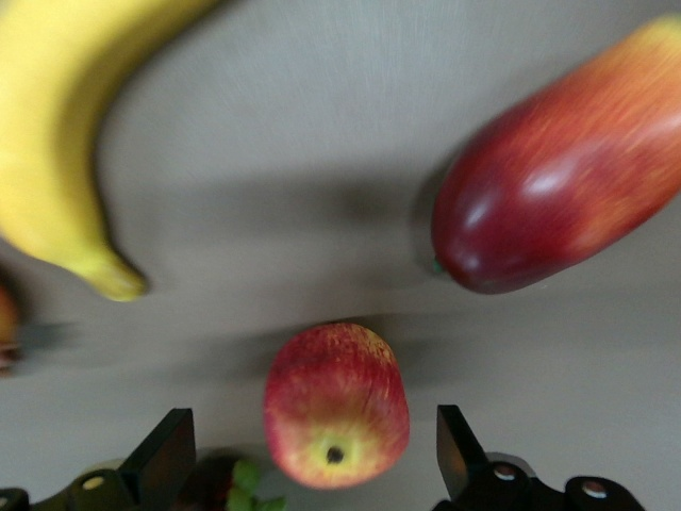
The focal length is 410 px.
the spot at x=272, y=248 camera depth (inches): 8.3
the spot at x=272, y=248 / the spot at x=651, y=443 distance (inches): 10.1
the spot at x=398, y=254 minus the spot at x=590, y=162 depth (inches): 2.7
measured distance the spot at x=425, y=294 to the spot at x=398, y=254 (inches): 1.0
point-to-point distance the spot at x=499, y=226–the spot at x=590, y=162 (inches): 1.4
